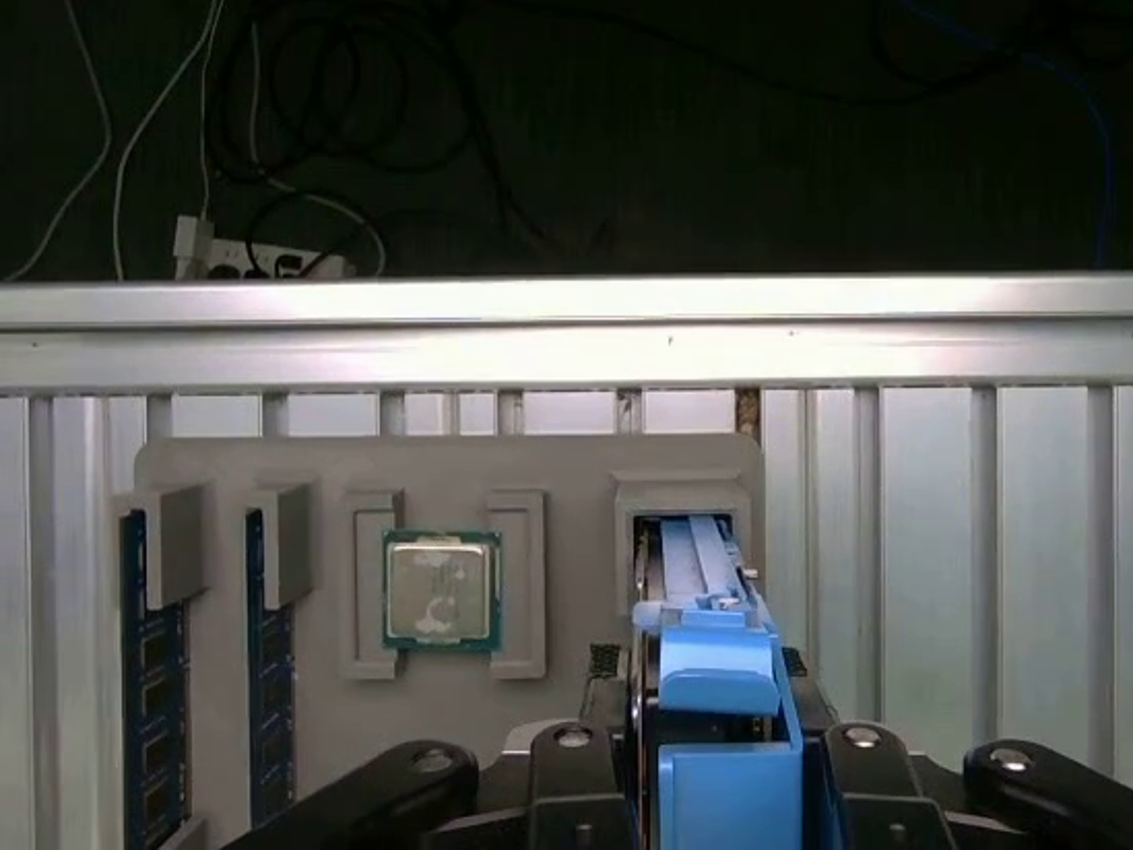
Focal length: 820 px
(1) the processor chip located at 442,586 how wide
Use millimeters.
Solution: 37 mm
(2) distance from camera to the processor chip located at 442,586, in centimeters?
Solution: 25.4 cm
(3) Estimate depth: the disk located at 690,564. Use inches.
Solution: 7.3 in
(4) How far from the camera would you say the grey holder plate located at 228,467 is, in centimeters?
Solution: 26.7 cm
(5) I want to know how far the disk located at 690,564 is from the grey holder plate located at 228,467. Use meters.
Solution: 0.170 m
